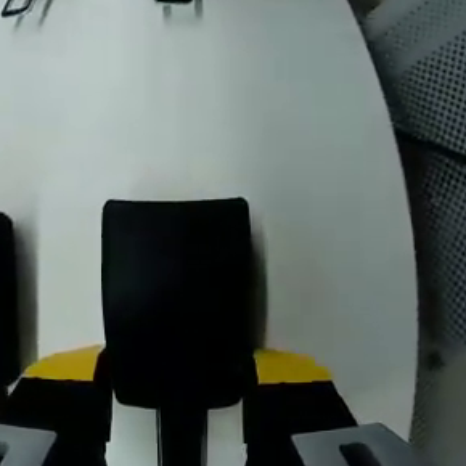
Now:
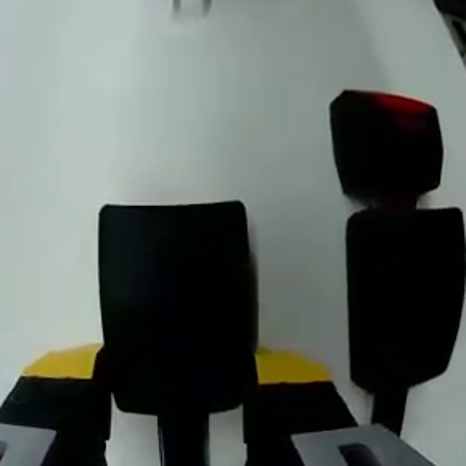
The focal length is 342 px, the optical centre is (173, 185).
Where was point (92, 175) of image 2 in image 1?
out of view
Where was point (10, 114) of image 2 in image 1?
out of view
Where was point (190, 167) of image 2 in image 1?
out of view
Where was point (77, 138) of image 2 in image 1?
out of view
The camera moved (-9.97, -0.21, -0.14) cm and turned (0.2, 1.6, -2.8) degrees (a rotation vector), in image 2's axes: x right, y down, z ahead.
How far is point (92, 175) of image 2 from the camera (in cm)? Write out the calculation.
Match in image 1: out of view, so can't triangulate
Estimated depth ≈ 15.1 cm
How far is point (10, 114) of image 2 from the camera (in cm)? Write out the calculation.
Match in image 1: out of view, so can't triangulate
Estimated depth ≈ 16.1 cm
